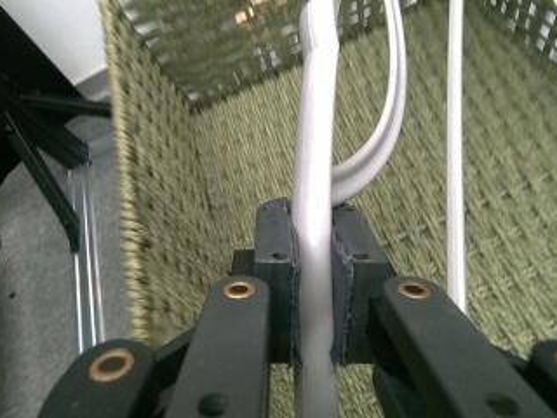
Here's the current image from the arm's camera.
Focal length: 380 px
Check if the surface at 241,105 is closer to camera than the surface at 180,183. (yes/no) no
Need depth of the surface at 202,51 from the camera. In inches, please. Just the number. 11.3
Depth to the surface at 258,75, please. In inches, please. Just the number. 12.3
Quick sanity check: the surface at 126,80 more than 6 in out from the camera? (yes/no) yes
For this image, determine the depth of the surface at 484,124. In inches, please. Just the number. 9.9
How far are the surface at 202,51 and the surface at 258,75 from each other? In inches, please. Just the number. 2.0
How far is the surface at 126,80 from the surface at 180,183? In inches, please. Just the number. 2.5
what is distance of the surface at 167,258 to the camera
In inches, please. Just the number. 6.4
